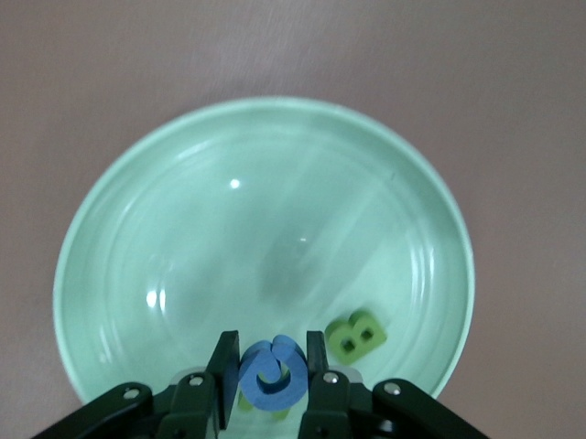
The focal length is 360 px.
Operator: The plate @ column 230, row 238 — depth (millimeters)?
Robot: Approximately 181 mm.
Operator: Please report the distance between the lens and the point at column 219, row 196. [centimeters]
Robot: Looks like 18 cm.
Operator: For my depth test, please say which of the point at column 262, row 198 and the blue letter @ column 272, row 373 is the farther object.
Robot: The point at column 262, row 198 sits farther back.
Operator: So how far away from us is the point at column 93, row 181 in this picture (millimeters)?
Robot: Maybe 169 mm.
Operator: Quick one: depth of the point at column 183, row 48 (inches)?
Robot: That's 6 in.
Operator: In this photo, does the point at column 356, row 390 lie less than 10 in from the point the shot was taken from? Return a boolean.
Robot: true
